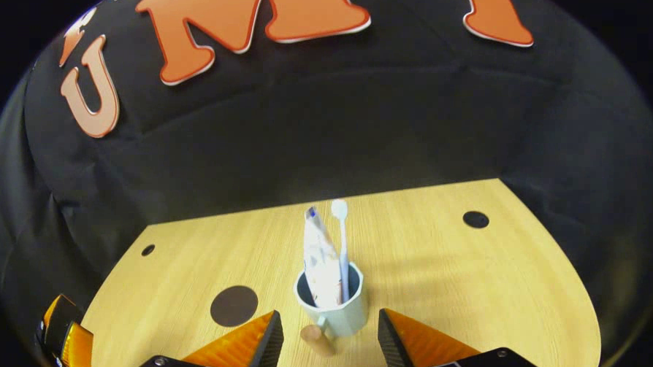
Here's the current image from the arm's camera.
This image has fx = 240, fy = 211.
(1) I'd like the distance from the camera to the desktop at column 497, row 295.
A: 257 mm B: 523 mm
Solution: A: 257 mm
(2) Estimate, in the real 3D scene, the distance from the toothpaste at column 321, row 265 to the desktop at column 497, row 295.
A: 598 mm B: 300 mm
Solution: B: 300 mm
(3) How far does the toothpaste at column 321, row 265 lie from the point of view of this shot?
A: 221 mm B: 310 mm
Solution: A: 221 mm
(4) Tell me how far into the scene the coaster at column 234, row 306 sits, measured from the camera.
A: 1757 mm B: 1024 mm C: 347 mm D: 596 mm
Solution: C: 347 mm
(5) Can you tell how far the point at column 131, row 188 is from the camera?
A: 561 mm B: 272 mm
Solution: A: 561 mm
